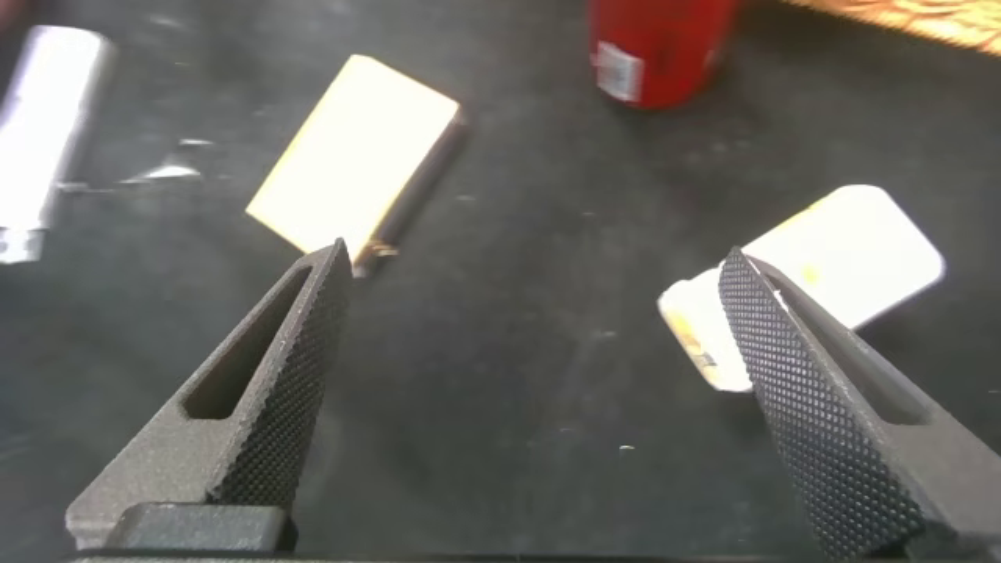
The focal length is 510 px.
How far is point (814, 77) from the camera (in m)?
0.224
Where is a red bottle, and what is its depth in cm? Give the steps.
Position in the image: (659, 38)
Opposite edges: (591, 53), (717, 53)
Apparent span = 717 - 591 = 126 px
Actual span ~ 5.1 cm
Depth = focal length * actual span / apparent span = 510 * 5.1 / 126 = 20.6 cm
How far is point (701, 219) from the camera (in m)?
0.223
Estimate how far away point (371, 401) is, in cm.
24.1
